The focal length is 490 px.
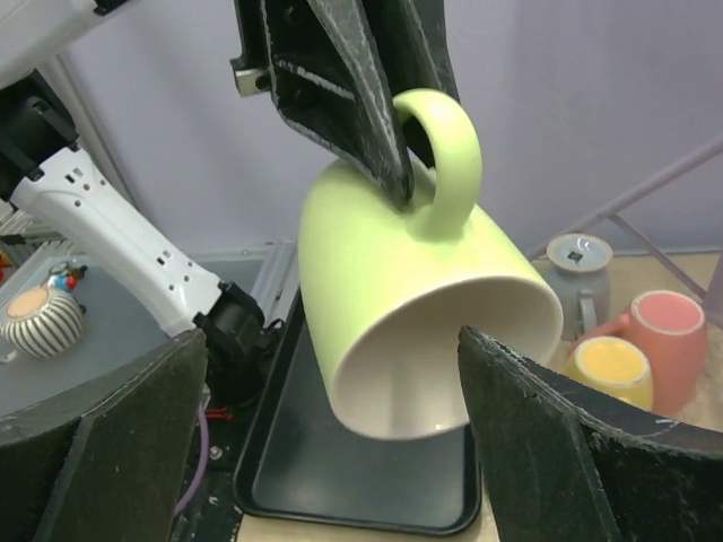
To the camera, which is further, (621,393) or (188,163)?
(188,163)

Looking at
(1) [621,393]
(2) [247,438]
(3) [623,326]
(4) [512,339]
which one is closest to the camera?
(4) [512,339]

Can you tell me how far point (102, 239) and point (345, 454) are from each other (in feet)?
1.043

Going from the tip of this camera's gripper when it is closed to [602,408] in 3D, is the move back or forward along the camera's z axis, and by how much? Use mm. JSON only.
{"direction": "back", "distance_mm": 59}

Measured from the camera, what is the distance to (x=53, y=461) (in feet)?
0.200

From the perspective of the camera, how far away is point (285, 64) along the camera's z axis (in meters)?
0.181

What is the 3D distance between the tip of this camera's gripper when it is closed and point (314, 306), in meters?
0.026

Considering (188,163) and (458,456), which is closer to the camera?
(458,456)

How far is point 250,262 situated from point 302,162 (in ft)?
0.636

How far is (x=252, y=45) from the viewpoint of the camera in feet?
0.630

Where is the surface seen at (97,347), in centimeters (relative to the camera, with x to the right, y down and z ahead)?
(-38.6, 11.2, 69.2)

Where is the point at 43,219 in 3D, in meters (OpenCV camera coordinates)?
(-0.283, -0.046, 0.419)

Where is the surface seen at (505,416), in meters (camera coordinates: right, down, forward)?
(0.031, 0.032, 0.108)

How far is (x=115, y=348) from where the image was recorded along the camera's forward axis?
682 millimetres

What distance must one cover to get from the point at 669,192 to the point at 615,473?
703 millimetres

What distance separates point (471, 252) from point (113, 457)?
103 mm

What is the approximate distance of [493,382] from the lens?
11.6 centimetres

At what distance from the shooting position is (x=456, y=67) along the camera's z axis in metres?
0.588

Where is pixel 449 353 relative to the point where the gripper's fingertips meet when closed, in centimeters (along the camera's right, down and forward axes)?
(4.4, 0.4, 4.4)

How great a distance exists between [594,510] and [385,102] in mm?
117

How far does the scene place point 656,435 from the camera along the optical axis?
7.3cm

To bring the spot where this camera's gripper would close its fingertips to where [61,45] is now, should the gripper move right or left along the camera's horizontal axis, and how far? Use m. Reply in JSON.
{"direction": "left", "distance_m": 0.195}

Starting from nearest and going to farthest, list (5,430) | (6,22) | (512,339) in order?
(5,430), (512,339), (6,22)

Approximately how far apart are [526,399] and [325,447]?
0.453m

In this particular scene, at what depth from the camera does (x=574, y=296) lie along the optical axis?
21.42 inches

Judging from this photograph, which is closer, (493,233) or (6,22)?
(493,233)

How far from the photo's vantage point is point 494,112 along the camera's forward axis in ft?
2.026
